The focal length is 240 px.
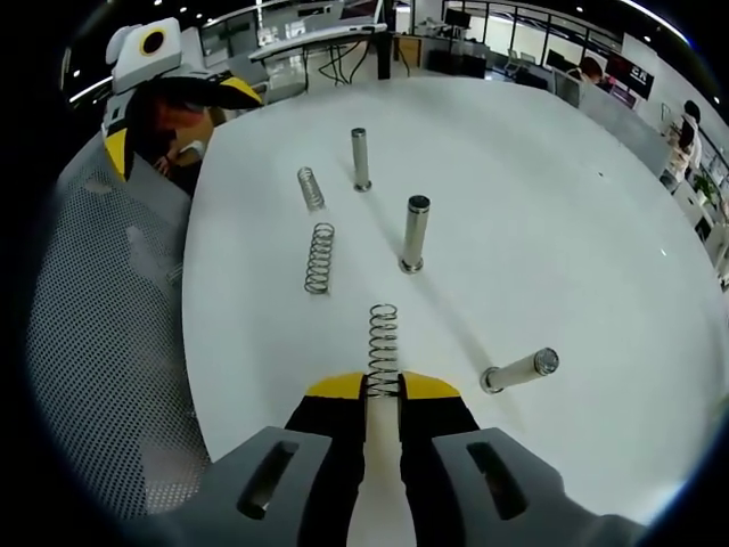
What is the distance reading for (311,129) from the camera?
301 mm

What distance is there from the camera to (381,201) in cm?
20.4

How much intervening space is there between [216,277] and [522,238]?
0.257 meters

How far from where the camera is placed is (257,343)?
0.139 meters

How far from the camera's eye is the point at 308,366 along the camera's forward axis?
0.131 meters

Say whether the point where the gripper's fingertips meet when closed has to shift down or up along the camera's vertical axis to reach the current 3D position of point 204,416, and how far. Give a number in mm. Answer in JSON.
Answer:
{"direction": "down", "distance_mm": 37}

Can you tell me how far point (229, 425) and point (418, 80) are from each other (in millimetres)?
710

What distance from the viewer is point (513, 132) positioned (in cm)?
30.2

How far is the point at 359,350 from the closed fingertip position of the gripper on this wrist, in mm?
22

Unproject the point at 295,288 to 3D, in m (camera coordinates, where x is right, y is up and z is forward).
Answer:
(-0.054, -0.014, 0.160)

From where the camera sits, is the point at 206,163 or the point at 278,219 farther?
the point at 206,163

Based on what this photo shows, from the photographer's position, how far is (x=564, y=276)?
0.155 m

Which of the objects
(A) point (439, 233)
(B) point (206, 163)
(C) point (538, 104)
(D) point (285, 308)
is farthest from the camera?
(C) point (538, 104)

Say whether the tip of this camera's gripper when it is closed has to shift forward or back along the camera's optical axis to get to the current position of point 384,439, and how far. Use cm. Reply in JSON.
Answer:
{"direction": "back", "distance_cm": 1.9}

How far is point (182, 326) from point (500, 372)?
224 mm

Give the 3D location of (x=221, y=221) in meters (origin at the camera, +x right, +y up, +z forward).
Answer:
(-0.152, 0.048, 0.204)

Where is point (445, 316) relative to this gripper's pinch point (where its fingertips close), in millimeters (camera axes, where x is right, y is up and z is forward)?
(41, 32, 19)

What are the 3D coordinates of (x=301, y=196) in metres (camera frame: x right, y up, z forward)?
(-0.068, 0.068, 0.214)

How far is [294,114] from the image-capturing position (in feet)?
1.146

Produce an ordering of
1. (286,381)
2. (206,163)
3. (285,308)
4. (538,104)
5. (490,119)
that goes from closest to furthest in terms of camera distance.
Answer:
(286,381), (285,308), (206,163), (490,119), (538,104)

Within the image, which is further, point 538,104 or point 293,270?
point 538,104

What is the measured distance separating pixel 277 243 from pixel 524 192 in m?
0.248

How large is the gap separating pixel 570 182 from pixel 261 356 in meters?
0.391

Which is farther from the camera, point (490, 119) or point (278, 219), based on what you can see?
point (490, 119)

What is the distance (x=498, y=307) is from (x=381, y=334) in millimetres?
80

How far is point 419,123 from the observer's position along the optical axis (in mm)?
298

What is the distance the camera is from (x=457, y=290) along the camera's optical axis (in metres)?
0.154
